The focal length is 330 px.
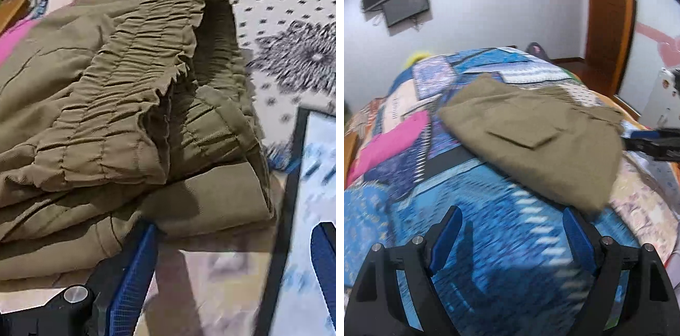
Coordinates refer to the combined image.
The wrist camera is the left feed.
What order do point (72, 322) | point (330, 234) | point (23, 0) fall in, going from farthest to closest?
1. point (23, 0)
2. point (330, 234)
3. point (72, 322)

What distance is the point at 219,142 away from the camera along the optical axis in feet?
0.409

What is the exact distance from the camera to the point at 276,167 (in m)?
0.164

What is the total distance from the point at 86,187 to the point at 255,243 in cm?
7.4

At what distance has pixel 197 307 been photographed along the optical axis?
0.124 metres

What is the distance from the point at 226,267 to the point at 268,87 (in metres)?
0.130

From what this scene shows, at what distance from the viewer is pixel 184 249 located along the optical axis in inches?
5.48

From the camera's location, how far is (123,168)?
11.3 centimetres

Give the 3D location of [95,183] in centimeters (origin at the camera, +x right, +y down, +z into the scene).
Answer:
(-2.7, 0.6, 12.0)

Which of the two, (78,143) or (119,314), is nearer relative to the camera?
(119,314)

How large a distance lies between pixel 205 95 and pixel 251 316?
0.092m

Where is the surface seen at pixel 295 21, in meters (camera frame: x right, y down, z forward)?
(0.109, -0.130, 0.258)

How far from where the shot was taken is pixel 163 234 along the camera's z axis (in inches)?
5.28

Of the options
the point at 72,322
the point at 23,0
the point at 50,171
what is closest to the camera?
the point at 72,322

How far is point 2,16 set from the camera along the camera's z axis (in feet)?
2.777

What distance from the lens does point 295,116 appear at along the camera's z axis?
0.614 ft

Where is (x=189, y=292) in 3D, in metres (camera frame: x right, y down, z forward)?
(0.007, 0.050, 0.129)

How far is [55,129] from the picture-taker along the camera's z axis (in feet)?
0.434

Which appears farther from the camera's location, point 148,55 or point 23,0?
point 23,0

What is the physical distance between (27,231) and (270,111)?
0.149 metres

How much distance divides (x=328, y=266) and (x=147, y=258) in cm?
5.8

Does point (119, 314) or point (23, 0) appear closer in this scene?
point (119, 314)

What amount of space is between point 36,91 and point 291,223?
5.41 inches
